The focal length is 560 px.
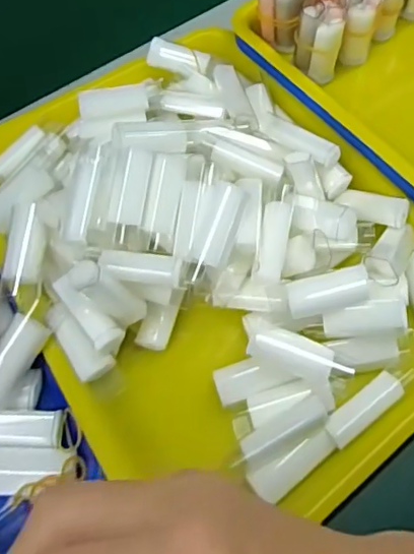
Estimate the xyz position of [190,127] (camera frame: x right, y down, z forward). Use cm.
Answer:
(-1.2, -10.9, 39.8)

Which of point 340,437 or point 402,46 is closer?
point 340,437

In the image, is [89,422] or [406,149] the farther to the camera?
[406,149]

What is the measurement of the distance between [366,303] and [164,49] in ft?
0.820

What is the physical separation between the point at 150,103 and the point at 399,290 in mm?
227

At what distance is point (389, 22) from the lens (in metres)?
0.428

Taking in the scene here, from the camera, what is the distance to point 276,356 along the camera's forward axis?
35.0cm

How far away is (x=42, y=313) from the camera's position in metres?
0.357

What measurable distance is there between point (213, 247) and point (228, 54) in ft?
0.635

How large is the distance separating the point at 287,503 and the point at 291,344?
0.263 ft

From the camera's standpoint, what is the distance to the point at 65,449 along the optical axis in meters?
0.357

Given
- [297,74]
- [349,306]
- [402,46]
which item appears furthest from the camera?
[402,46]

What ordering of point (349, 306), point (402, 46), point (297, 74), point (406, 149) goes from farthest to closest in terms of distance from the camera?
point (406, 149) → point (402, 46) → point (297, 74) → point (349, 306)

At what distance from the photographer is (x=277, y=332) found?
34.8 centimetres

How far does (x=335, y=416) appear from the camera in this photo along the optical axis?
34.5 centimetres

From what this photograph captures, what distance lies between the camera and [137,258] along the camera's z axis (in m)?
0.361

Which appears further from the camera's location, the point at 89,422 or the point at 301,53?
the point at 301,53

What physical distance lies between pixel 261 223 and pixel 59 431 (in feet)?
0.544

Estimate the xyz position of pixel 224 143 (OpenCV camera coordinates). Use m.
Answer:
(0.012, -0.090, 0.371)

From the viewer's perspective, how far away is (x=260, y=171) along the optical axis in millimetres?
370

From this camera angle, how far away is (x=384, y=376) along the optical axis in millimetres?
351

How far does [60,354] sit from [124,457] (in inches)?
2.71

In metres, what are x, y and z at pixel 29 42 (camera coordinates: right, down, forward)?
(-0.283, -0.372, 0.860)
